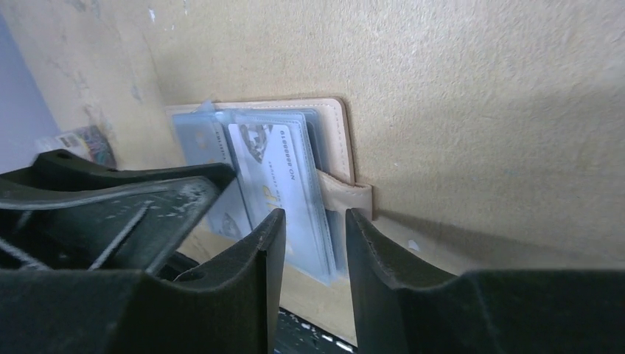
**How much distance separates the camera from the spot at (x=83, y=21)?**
About 27.2 centimeters from the camera.

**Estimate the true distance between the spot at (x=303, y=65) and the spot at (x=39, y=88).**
Best guess: 52.1 centimeters.

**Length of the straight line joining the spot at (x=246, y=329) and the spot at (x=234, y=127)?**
About 12.8 centimeters, straight-line.

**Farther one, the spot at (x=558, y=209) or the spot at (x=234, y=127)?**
The spot at (x=234, y=127) lies farther out.

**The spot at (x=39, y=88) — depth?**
Maybe 46.3 centimeters.

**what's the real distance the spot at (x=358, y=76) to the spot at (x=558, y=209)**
They're about 8.4 centimeters apart.

